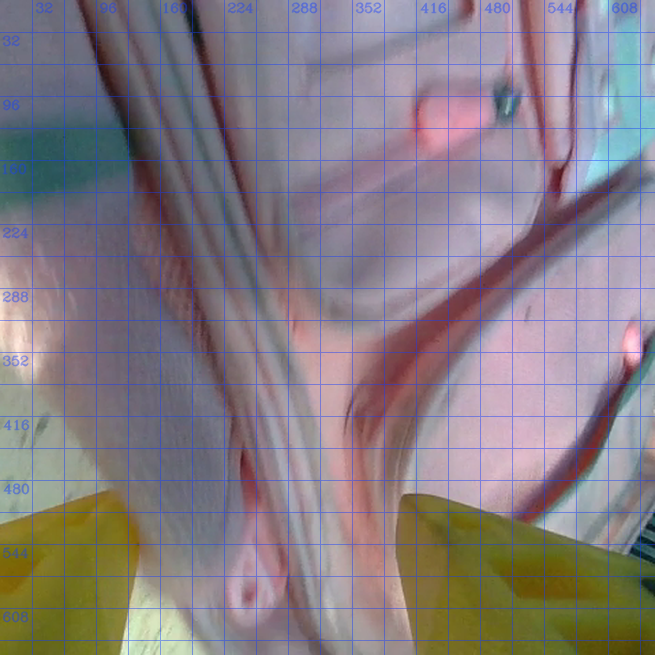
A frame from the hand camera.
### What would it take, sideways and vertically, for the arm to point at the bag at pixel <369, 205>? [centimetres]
right by 2.6; up by 3.9

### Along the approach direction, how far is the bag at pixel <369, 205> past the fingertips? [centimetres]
6.8

